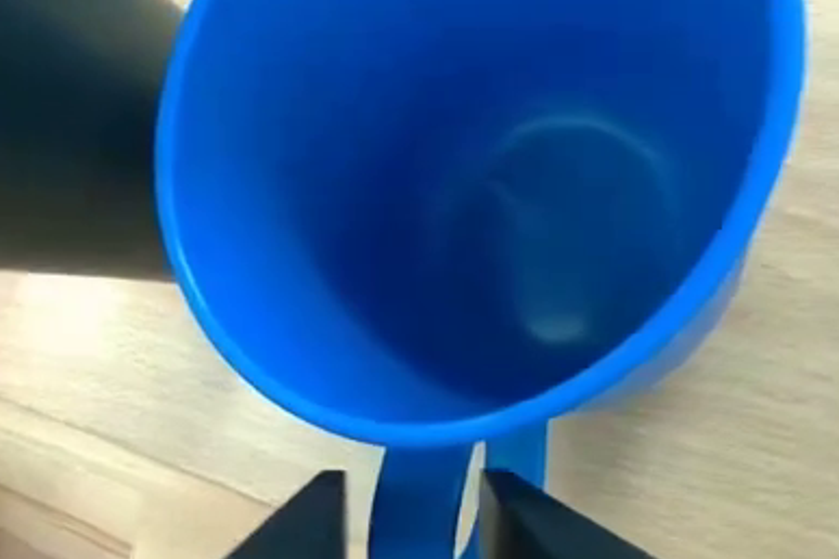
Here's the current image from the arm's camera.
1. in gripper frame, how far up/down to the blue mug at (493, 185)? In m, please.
up: 0.041 meters
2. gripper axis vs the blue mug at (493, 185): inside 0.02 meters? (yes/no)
no
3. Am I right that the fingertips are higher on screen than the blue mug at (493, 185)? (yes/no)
no
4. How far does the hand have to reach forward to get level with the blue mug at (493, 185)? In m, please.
0.064 meters
